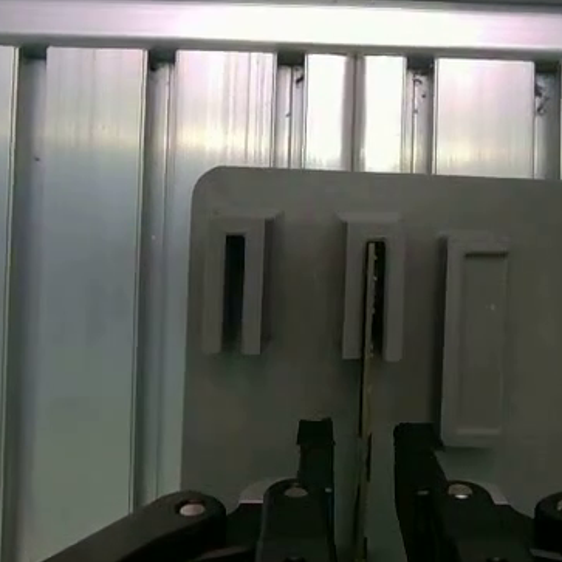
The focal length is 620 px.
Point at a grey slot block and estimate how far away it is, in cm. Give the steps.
Pixel: (474, 330)
Opposite edges: (471, 447), (477, 233)
Size in the image = √((477 - 471)² + (447 - 233)²) = 214 px
Physical size ≈ 5.8 cm
Depth = focal length × physical size / size in the image = 620 × 5.8 / 214 = 16.8 cm
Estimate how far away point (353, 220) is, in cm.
16.3
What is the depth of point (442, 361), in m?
0.17
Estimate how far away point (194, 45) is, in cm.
18.8
